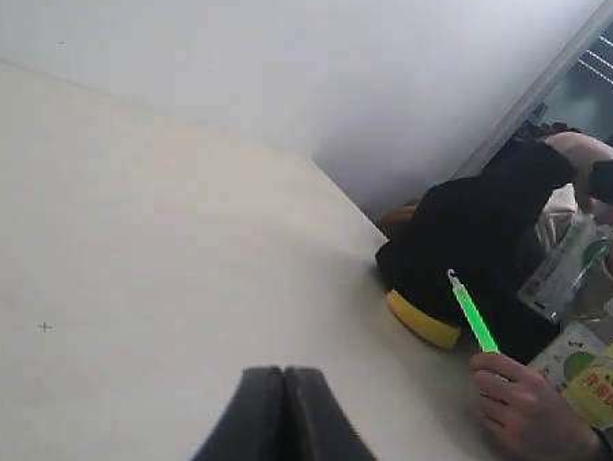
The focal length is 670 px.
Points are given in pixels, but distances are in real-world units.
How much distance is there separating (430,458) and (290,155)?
0.640 meters

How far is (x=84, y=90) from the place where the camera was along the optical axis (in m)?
0.797

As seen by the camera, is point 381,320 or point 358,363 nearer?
point 358,363

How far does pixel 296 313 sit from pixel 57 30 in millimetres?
408

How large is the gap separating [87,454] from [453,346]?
593 mm

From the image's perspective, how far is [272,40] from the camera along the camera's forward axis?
950 mm

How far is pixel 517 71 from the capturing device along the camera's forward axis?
1443mm

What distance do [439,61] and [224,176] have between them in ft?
1.877

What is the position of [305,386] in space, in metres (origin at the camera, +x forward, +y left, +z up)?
(0.107, 0.000, -0.025)

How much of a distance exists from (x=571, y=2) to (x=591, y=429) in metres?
0.996

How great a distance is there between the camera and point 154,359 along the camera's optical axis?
1.546 ft

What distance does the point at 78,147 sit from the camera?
66.4 cm

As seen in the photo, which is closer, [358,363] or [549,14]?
[358,363]

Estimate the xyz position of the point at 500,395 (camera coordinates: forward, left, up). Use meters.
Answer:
(0.674, -0.193, -0.163)

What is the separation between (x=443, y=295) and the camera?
82.0cm

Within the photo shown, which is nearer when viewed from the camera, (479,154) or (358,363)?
(358,363)

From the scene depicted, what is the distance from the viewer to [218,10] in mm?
856

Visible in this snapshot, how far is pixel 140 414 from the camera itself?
1.380ft

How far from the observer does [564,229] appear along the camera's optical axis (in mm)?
967

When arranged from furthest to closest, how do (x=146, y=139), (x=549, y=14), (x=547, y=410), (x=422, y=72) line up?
(x=549, y=14) > (x=422, y=72) > (x=146, y=139) > (x=547, y=410)

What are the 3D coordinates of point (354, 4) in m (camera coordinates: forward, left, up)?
(1.002, -0.070, 0.334)

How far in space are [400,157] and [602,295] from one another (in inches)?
23.29

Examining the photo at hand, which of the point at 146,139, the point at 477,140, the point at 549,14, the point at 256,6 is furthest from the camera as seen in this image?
the point at 477,140
